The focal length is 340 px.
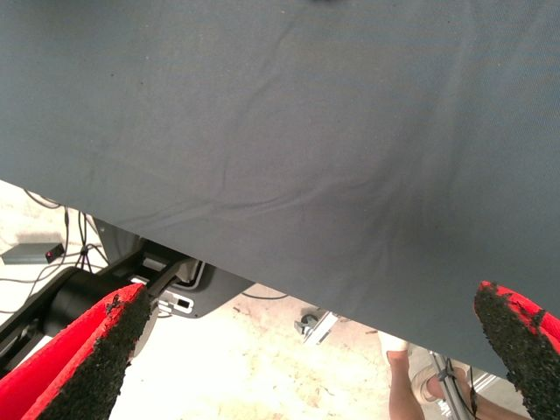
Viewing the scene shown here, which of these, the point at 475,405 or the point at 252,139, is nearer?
the point at 252,139

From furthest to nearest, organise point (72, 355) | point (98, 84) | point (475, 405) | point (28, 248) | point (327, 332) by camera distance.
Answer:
point (28, 248), point (327, 332), point (475, 405), point (98, 84), point (72, 355)

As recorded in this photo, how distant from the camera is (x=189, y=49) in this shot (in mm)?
275

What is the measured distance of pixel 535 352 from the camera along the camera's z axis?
7.4 cm

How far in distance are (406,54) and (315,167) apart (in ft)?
0.376

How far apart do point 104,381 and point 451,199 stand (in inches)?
11.61

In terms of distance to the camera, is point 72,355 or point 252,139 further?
point 252,139

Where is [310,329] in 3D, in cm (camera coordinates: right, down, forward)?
(10.0, 50.2, 135.4)

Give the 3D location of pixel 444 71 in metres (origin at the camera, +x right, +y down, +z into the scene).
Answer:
(0.125, -0.105, 0.260)

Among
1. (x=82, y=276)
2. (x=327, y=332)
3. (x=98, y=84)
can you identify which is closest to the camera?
(x=98, y=84)

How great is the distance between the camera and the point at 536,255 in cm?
30.5

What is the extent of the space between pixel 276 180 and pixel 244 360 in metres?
1.446

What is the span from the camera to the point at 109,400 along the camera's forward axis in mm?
77

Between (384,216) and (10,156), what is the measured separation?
0.364m

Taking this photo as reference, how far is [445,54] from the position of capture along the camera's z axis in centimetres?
25.6

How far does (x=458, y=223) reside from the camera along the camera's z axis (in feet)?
0.995

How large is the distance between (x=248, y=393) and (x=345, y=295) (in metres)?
1.512

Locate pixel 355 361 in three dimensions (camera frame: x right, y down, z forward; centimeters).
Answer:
(31.2, 69.5, 148.2)

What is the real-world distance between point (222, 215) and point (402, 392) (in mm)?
1205

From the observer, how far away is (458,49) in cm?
25.4

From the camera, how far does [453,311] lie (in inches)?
13.13

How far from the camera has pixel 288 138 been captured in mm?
293

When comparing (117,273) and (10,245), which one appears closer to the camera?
(117,273)
